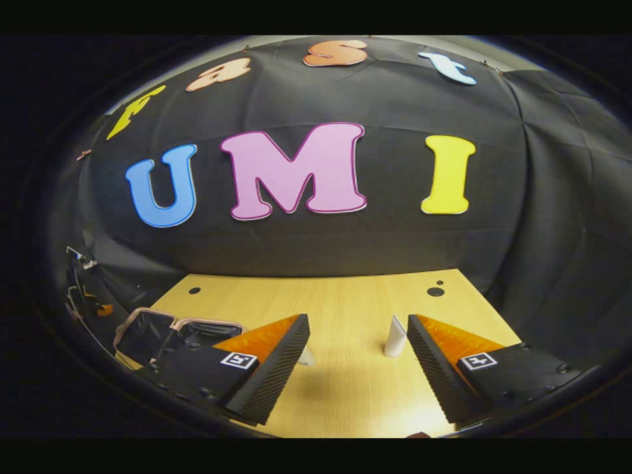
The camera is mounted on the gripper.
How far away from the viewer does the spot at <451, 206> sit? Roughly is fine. 49 cm.
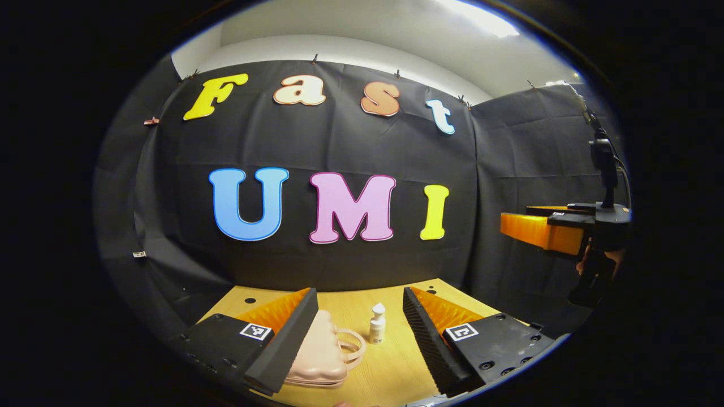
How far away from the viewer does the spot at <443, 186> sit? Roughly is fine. 87 cm.
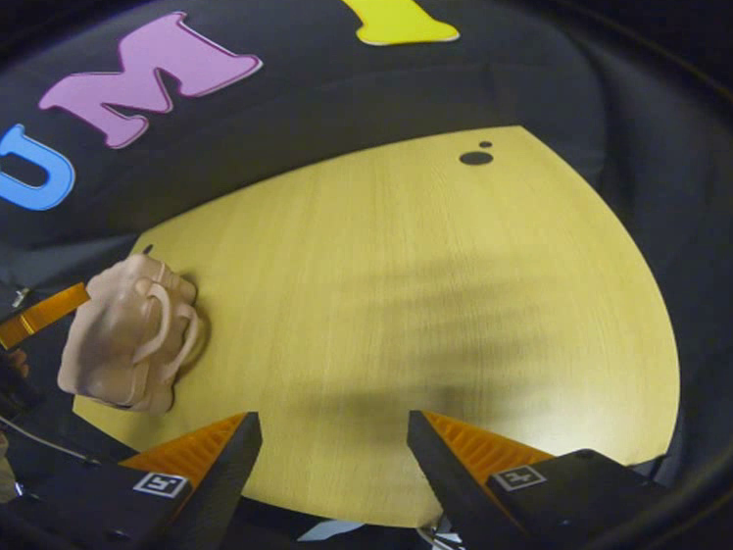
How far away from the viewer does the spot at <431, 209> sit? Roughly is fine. 41 cm.
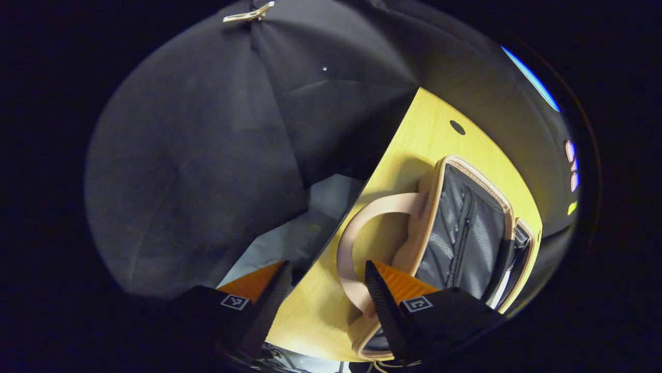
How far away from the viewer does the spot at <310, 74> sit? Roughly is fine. 31 cm.
